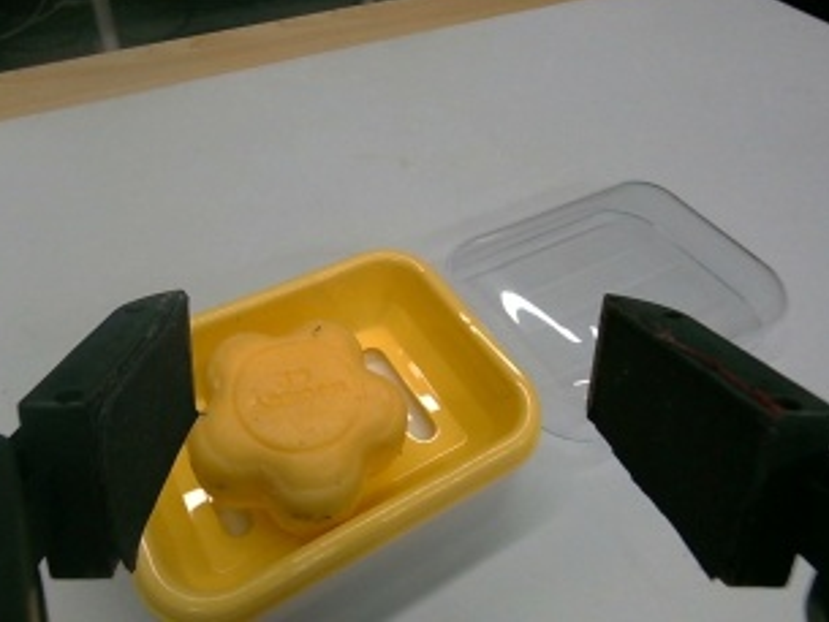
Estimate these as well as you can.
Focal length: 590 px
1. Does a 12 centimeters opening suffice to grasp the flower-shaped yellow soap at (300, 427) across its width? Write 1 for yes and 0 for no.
1
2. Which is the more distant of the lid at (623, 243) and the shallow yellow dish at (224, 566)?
the lid
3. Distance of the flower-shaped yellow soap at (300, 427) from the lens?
approx. 16.3 centimeters
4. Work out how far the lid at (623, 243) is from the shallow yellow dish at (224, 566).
approx. 23.4 centimeters
